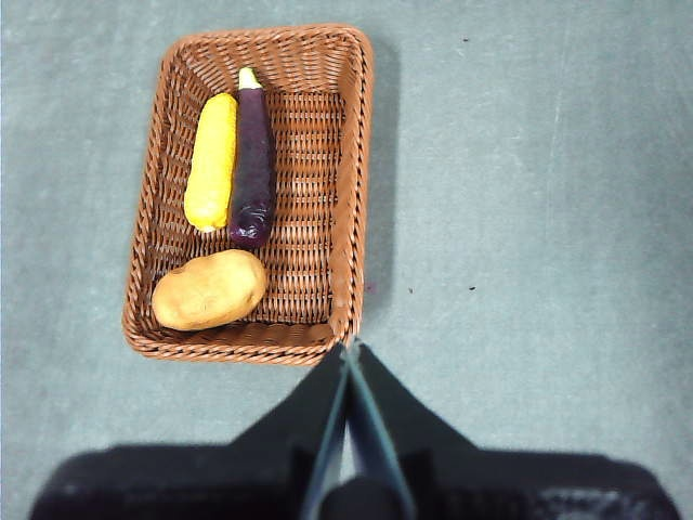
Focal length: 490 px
From where this photo was taken, how far away is the yellow corn cob @ [211, 161]? [centimeters] A rough figure will do. Digits only.
=> 43
Roughly how far is the dark purple eggplant @ [251, 163] from the orange-brown potato @ [208, 290] in the actual scene? [centimeters] A rough figure will do. Digits only.
=> 12
For the orange-brown potato @ [208, 290] and the point at [580, 128], whose distance to the camera is larger?
=> point at [580, 128]
Which is farther out, the point at [587, 217] or the point at [316, 22]?
=> point at [316, 22]
Depth reading at the dark purple eggplant @ [251, 163]? [centimeters] A rough figure will do. Digits only.
=> 42
